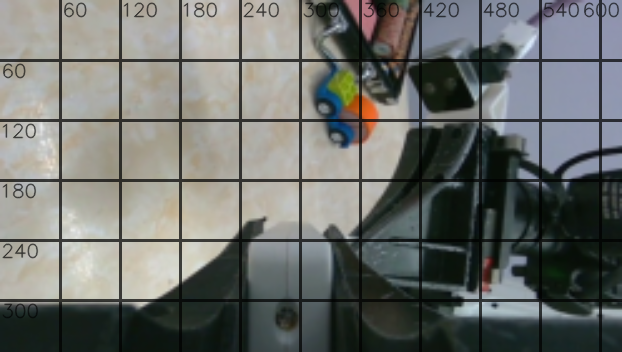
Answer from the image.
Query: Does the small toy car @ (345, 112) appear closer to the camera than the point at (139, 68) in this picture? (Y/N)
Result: N
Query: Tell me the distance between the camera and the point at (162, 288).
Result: About 0.347 meters
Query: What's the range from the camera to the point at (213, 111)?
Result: About 0.385 meters
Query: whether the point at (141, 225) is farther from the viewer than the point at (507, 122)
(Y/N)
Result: N
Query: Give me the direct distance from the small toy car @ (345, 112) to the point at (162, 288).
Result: About 0.305 meters
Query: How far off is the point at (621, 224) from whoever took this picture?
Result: About 0.255 meters
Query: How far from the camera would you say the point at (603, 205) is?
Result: About 0.263 meters
